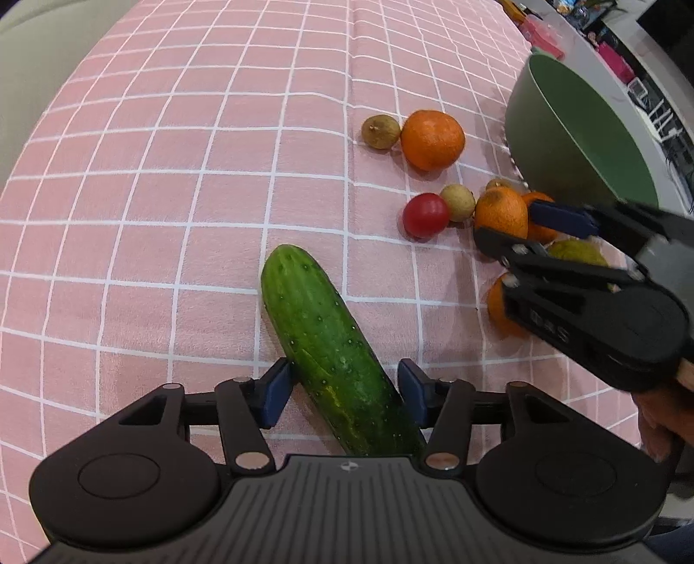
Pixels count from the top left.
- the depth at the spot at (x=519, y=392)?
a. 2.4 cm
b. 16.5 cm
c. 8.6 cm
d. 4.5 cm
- c
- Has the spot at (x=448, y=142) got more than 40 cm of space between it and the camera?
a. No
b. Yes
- a
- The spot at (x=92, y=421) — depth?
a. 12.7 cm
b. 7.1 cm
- a
